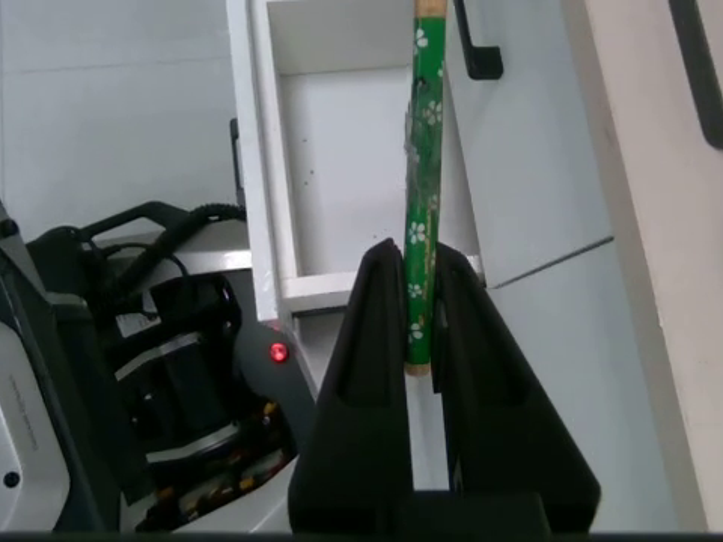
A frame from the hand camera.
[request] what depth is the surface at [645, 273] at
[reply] 18.9 cm
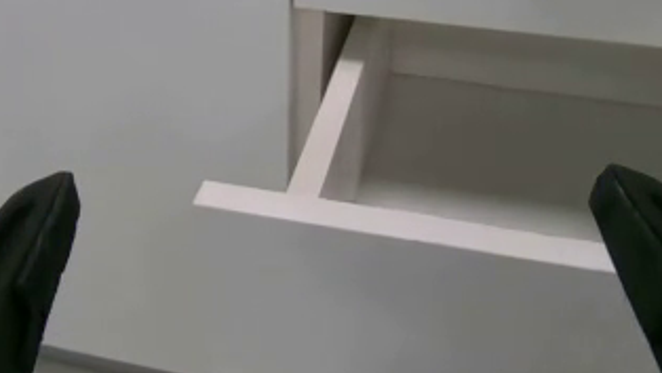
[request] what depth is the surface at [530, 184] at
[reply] 60.9 cm
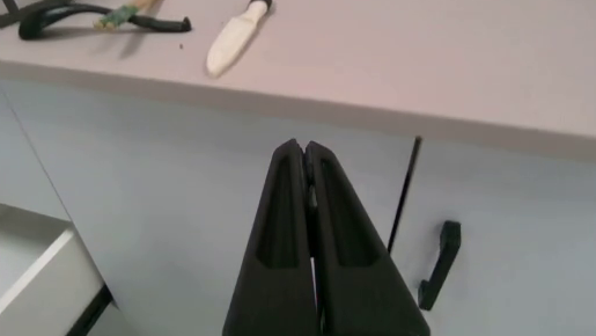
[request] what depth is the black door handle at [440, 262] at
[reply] 32.7 cm
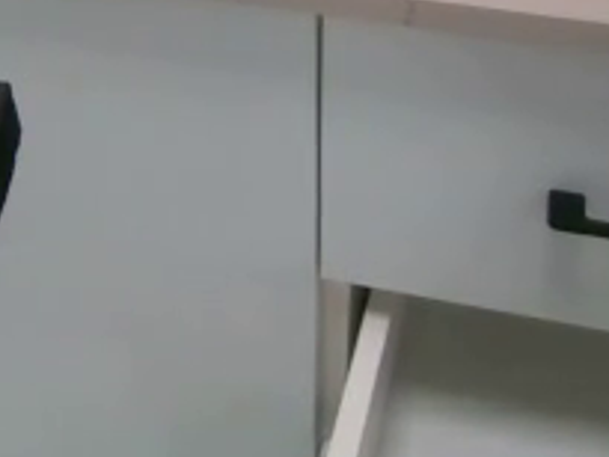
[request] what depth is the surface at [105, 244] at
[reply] 68.1 cm
